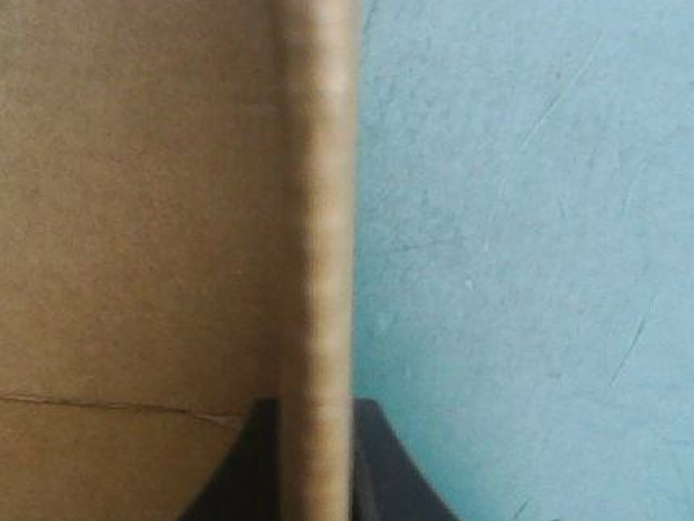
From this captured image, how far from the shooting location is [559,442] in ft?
1.025

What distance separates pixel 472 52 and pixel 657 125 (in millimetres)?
79

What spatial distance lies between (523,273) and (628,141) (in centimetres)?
6.8

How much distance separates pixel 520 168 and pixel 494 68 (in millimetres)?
42

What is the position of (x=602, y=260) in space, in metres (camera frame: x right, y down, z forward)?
(0.100, 0.000, 0.320)

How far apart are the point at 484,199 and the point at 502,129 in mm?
29

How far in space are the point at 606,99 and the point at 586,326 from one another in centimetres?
9.2

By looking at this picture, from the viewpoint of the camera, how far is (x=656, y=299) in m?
0.319

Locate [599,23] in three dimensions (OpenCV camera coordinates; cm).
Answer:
(10.2, -9.6, 32.9)

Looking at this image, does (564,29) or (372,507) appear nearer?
(372,507)

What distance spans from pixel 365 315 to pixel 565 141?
106 mm

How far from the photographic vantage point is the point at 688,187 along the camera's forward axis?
1.060 ft

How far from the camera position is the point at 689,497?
1.024 ft

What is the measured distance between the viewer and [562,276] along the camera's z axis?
0.319 meters

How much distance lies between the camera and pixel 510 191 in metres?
0.322

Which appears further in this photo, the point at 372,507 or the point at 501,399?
the point at 501,399

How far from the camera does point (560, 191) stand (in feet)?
1.057

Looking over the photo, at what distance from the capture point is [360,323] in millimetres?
314

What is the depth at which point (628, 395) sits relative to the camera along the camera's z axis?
31.5 centimetres

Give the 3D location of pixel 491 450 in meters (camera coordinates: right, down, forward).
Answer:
(0.055, 0.073, 0.311)
